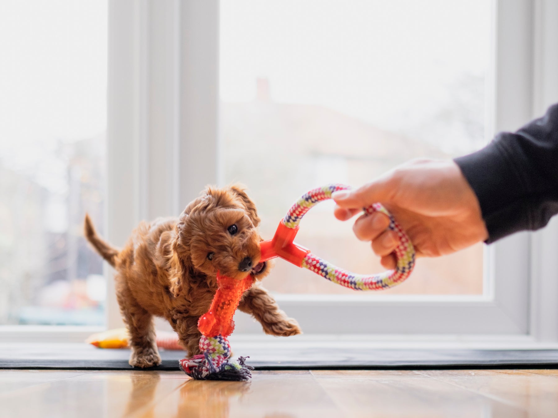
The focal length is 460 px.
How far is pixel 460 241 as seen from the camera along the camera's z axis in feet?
2.81

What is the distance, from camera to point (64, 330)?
1.42 metres

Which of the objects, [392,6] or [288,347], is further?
[392,6]

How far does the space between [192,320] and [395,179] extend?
1.47 feet

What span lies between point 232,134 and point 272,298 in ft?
2.36

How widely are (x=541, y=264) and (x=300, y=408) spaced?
1056 mm

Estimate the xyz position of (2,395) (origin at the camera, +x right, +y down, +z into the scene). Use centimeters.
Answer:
(-45, 31, 74)

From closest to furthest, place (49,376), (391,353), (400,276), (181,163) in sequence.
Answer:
(400,276)
(49,376)
(391,353)
(181,163)

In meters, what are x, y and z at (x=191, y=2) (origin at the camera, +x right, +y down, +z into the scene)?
(-0.27, -0.64, 1.41)

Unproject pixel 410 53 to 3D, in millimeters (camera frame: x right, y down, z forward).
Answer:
(431, -508, 1487)

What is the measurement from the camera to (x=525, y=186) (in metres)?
0.74

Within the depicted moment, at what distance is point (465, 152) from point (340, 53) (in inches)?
20.6

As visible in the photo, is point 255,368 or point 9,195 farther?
point 9,195

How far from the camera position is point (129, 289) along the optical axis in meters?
0.97

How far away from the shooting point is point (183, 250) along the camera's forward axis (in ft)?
2.57

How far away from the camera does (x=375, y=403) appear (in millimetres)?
683

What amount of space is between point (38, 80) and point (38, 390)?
110cm

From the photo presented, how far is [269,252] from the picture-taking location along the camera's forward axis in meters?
0.79

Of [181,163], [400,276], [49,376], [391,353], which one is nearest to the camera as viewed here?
[400,276]

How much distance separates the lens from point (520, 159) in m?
0.74

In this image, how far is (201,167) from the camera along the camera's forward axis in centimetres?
139

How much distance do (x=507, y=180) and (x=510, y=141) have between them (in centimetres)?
7
